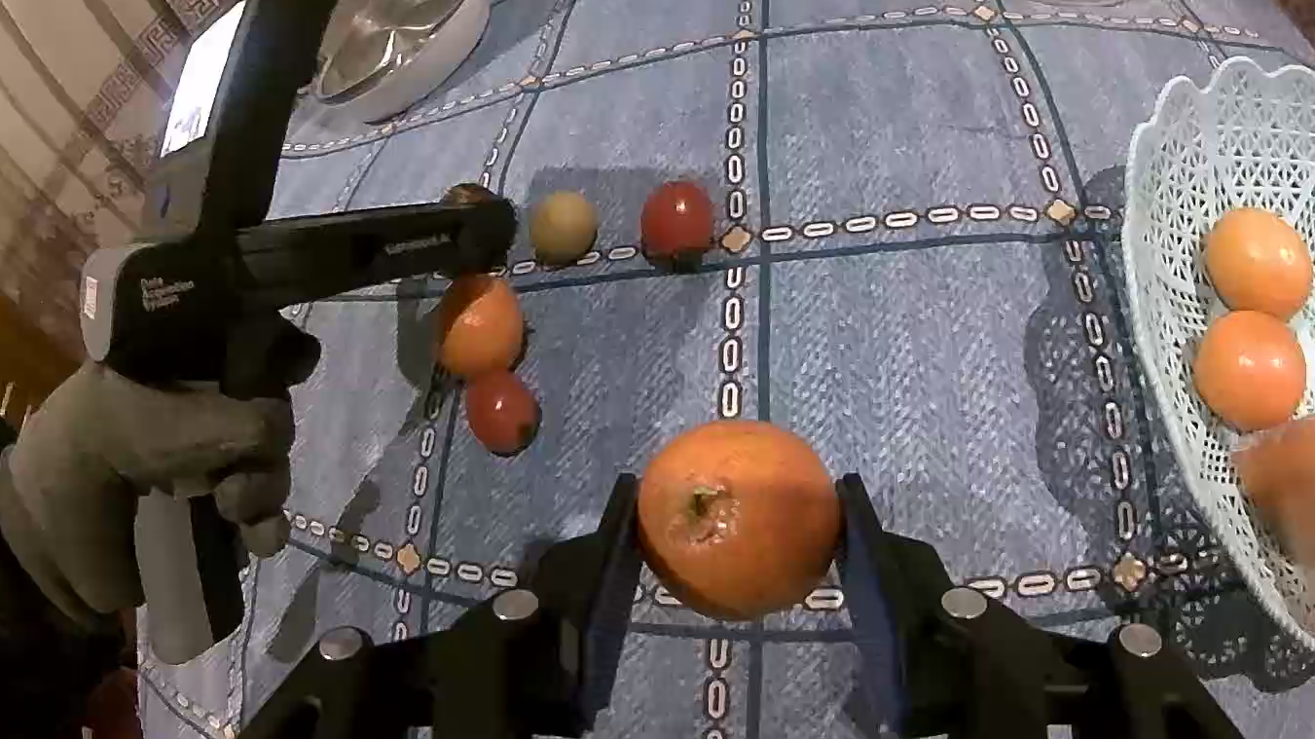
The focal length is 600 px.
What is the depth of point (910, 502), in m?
0.171
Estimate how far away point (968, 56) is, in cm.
23.9
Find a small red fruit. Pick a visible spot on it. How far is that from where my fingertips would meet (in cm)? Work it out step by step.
Where the fingertips would meet: pixel (739, 506), depth ≈ 12.9 cm
Small red fruit: pixel (500, 411), depth ≈ 19.8 cm
Forward = object depth − fingertip depth = 19.8 − 12.9 = 6.9 cm
Right of the fingertips ≈ -8.3 cm
Down from the fingertips ≈ -1.2 cm
Straight-line distance = √(forward² + right² + down²) = √(6.9² + (-8.3)² + (-1.2)²) = 10.9 cm
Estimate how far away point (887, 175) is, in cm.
22.3
